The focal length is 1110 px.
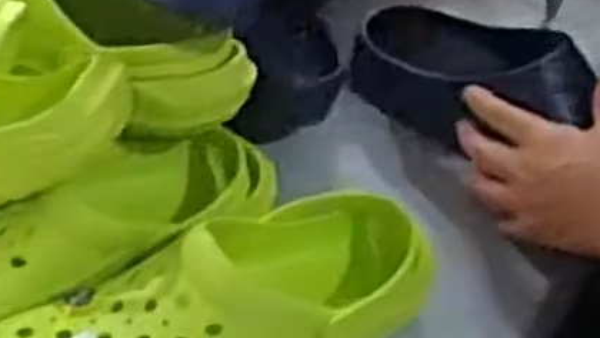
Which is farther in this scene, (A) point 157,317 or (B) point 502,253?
(B) point 502,253

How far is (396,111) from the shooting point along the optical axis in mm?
814

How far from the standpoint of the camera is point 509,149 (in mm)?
708

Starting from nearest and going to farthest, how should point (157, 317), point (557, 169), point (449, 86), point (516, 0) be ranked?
point (157, 317), point (557, 169), point (449, 86), point (516, 0)

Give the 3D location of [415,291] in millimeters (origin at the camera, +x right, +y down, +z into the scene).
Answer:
(69, 74, 669)

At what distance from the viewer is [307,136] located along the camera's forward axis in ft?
2.724

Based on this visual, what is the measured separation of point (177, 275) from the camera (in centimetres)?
62.7

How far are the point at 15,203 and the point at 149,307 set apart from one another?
10.4 centimetres

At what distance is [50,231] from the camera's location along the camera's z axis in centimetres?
64.4

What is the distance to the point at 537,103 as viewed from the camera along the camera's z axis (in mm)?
734

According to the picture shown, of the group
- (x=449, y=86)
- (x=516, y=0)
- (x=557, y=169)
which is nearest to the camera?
(x=557, y=169)

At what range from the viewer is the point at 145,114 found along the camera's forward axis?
670 mm

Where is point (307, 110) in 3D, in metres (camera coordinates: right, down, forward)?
(0.005, -0.041, 0.785)

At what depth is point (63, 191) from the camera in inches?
25.23

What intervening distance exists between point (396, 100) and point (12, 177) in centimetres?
30.4

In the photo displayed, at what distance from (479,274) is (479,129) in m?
0.095

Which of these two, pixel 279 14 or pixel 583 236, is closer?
pixel 583 236

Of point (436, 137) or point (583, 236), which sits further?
point (436, 137)

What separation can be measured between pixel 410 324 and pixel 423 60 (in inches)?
8.24

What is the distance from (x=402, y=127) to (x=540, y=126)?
0.396 feet

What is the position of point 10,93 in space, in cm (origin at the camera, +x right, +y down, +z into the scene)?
(-17.5, -4.6, 66.1)

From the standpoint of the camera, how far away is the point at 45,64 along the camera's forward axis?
69.0cm

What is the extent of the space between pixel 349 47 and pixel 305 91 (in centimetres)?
6.8
